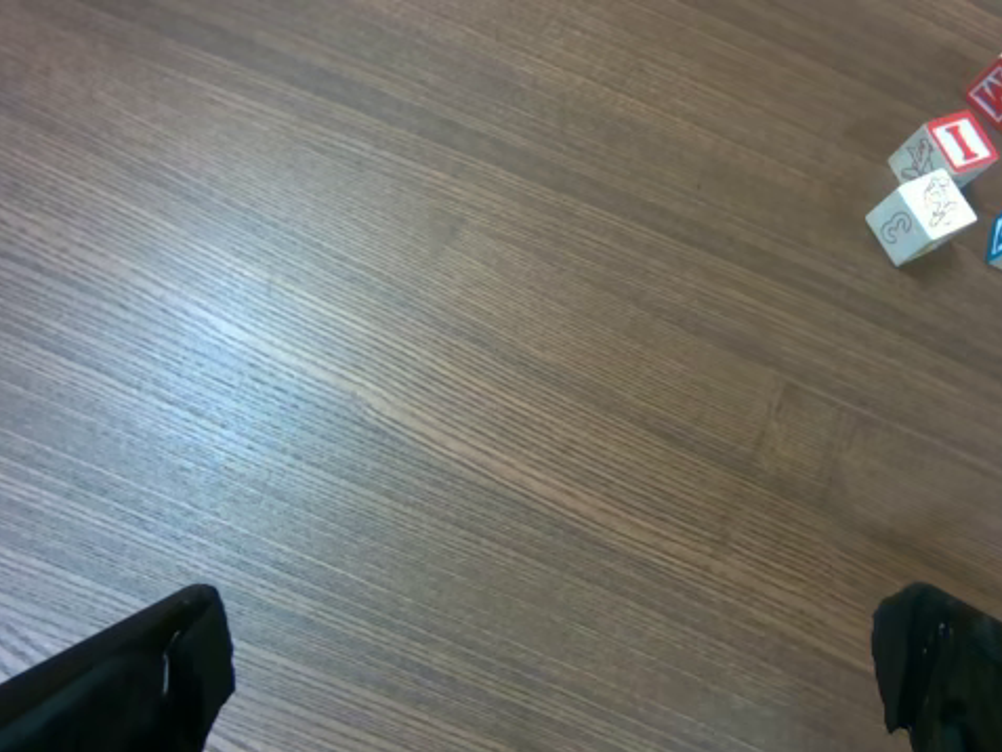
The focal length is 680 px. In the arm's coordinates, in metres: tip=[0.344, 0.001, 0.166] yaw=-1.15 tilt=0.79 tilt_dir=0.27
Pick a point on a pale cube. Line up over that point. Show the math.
Pale cube: pixel (921, 217)
Spot straight below the gripper: (488, 610)
Gap right in the image ≈ 0.191 m
Gap up in the image ≈ 0.175 m
Image right, in the arm's axes = (cos(yaw), sin(yaw)) = (cos(-1.15), sin(-1.15)) = (0.408, -0.913)
Image up, in the arm's axes = (-sin(yaw), cos(yaw)) = (0.913, 0.408)
Move = gap right × image right + gap up × image up = 0.191 × (0.408, -0.913) + 0.175 × (0.913, 0.408) = (0.238, -0.103) m
Target = tip + move = (0.344, 0.001) + (0.238, -0.103) = (0.582, -0.102) m
Length of the move = √(0.238² + (-0.103)²) = 0.259 m
Lined up before moving (within 0.02 m)? 0.259 ≥ 0.02, so no
